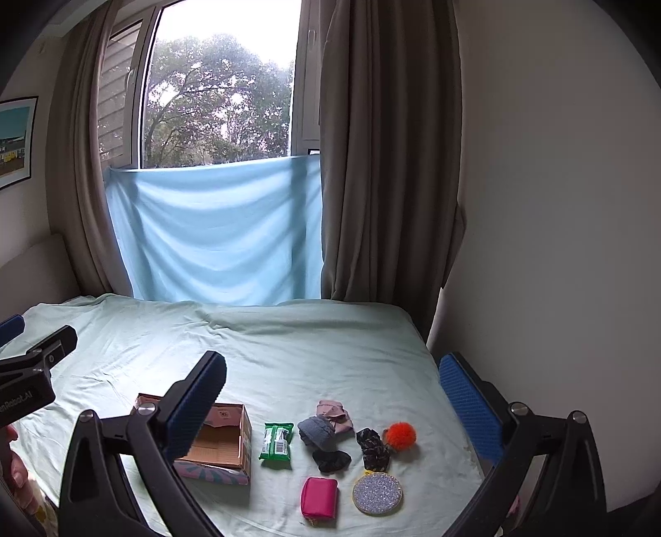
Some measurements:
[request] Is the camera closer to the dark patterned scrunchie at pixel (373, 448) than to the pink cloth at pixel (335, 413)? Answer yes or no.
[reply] yes
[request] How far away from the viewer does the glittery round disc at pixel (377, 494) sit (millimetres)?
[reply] 374
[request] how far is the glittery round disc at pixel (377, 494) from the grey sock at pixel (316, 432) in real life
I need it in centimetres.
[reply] 19.6
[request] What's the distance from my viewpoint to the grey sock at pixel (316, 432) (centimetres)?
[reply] 47.3
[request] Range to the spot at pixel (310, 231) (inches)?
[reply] 44.8
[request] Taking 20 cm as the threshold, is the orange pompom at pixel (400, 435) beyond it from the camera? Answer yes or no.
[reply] yes
